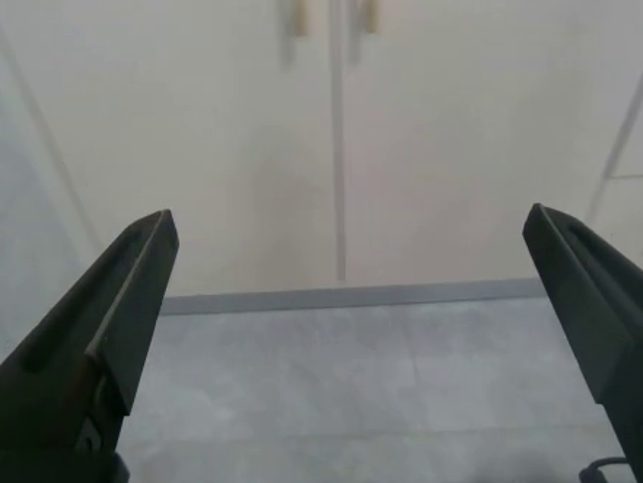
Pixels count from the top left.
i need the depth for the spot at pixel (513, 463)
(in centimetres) 69.1cm
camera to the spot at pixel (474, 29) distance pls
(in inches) 22.2in
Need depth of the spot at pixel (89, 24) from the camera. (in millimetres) 549mm
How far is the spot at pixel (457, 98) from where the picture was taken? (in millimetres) 622mm
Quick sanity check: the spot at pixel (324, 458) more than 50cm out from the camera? yep
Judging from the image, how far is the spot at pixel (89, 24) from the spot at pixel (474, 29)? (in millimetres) 449mm
